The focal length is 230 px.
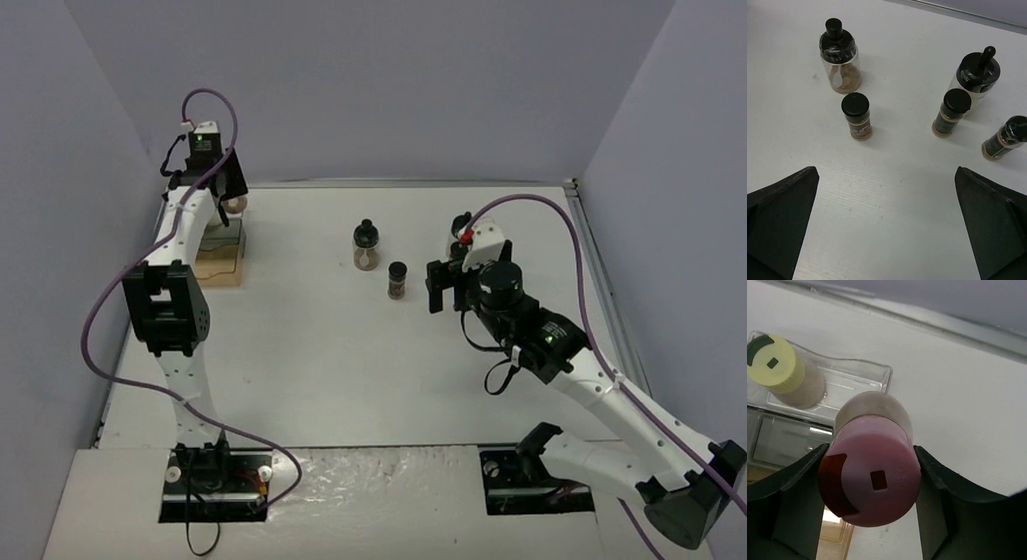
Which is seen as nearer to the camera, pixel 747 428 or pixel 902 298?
pixel 747 428

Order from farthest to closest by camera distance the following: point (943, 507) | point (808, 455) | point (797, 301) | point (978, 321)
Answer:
point (978, 321) > point (797, 301) > point (808, 455) > point (943, 507)

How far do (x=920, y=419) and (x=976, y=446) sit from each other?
9.0 centimetres

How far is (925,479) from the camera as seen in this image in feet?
0.333

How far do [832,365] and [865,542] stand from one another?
0.813 feet

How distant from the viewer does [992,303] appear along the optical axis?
0.299m

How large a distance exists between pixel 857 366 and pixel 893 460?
241 millimetres

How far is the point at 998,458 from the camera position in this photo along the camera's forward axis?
33.2cm

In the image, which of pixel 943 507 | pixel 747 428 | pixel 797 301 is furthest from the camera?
pixel 797 301

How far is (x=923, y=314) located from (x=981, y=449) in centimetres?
21.6

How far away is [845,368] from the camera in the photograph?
0.316 m

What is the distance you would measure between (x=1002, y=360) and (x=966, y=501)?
34.2 centimetres

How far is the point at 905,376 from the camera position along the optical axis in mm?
325

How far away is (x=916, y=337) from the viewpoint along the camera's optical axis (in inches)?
12.96

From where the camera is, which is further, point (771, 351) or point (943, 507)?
point (771, 351)

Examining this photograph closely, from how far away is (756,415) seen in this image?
286 millimetres

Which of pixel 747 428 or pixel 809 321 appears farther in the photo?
pixel 809 321

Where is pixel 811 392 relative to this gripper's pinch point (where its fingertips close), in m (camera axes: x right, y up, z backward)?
(-0.079, 0.052, -0.120)

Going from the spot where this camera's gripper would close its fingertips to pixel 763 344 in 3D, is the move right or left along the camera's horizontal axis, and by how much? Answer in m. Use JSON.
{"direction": "left", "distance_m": 0.100}

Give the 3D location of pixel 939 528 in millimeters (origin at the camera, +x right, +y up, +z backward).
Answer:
(18, -37, -77)

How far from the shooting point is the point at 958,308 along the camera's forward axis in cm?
33.1

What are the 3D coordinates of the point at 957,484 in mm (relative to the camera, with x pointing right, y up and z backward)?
(26, -23, -83)

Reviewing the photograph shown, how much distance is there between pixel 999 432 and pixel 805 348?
30.1cm

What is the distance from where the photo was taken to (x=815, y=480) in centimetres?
10.8

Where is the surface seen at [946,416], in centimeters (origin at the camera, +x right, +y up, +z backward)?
(8.5, 0.5, -32.7)

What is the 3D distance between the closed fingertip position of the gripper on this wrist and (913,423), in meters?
0.180

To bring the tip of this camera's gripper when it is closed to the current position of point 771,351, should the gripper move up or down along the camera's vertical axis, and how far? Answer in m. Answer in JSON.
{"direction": "up", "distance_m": 0.080}
